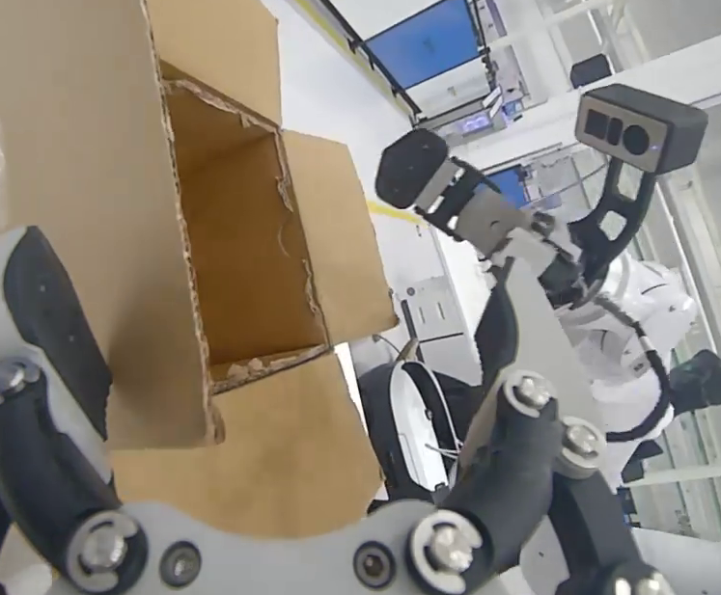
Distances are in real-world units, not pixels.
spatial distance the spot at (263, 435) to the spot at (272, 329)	7.1 inches
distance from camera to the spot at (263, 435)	12.6 inches
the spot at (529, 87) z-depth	240.2 inches
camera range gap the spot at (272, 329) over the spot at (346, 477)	3.5 inches
